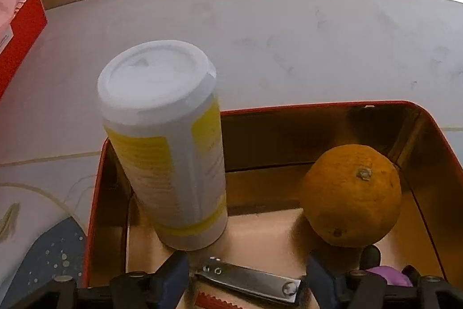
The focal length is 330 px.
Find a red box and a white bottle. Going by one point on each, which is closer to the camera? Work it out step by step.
Red box: pixel (30, 20), depth ≈ 32.0 cm
White bottle: pixel (156, 90), depth ≈ 10.3 cm
Depths: 10.3 < 32.0
Closer: white bottle
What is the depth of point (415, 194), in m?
0.194
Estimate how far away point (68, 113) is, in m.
0.260
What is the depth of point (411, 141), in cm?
18.8
